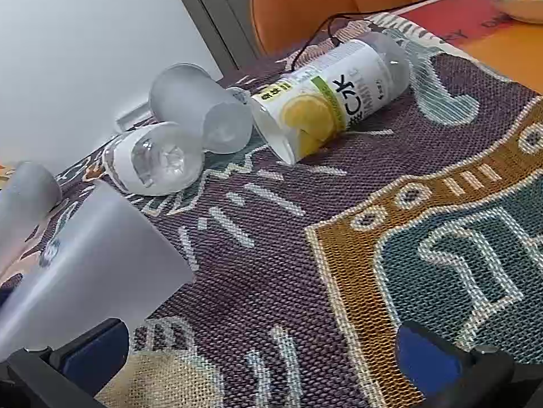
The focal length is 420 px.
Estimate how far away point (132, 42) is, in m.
1.681
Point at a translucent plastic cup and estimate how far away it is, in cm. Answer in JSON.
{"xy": [31, 194], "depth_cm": 51.8}
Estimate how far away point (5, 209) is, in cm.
49.4
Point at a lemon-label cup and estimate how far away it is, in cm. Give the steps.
Pixel: (304, 110)
Endpoints: (314, 61), (351, 126)
Apparent size = sqrt((351 - 314)^2 + (126 - 61)^2) = 75 px
Physical size ≈ 5.8 cm
Distance from the camera = focal length * physical size / apparent size = 420 * 5.8 / 75 = 32.5 cm
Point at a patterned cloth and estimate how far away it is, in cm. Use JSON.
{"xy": [470, 212], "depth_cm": 20.4}
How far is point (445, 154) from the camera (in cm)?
25.7
